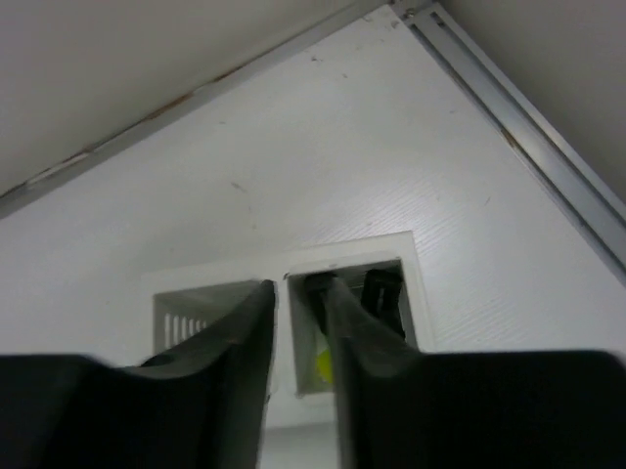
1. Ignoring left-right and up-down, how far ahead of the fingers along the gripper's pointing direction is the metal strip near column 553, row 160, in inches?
Looking down the gripper's axis, the fingertips are behind the metal strip near column 553, row 160 by 8.9 in.
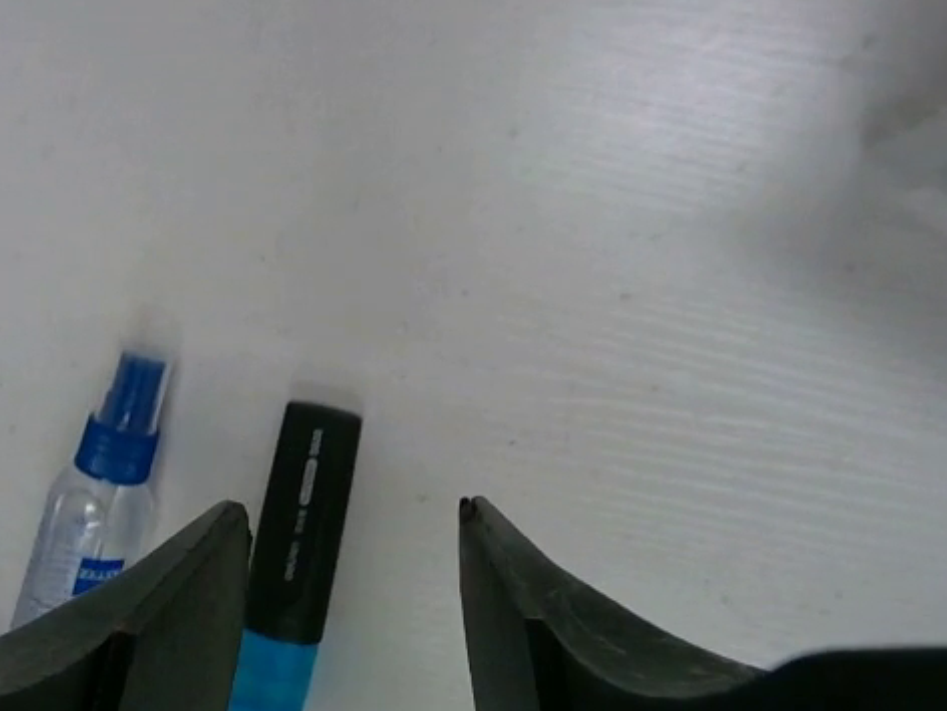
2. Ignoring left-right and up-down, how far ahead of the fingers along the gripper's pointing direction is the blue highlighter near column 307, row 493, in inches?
Looking down the gripper's axis, the fingertips are behind the blue highlighter near column 307, row 493 by 2.1 in.
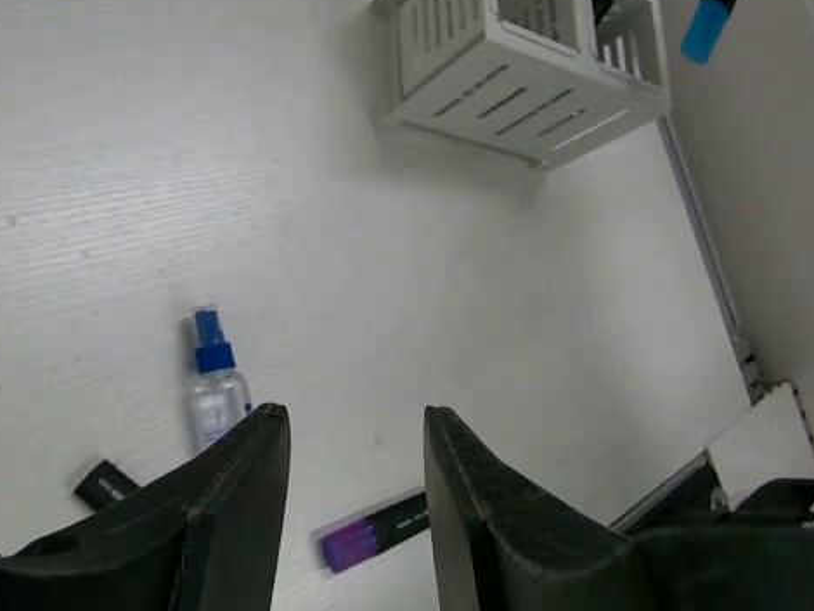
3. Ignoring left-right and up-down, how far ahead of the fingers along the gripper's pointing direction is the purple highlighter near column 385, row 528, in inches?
Looking down the gripper's axis, the fingertips are behind the purple highlighter near column 385, row 528 by 4.2 in.
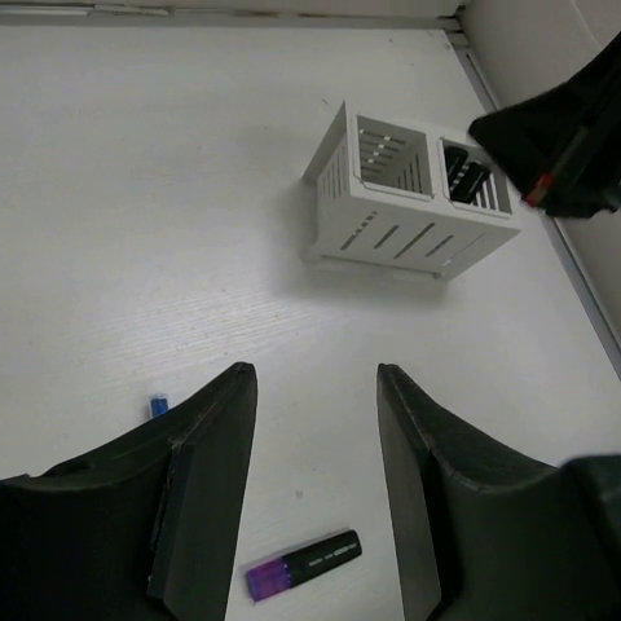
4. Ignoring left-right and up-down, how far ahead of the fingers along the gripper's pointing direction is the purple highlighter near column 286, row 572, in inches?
Looking down the gripper's axis, the fingertips are behind the purple highlighter near column 286, row 572 by 0.7 in.
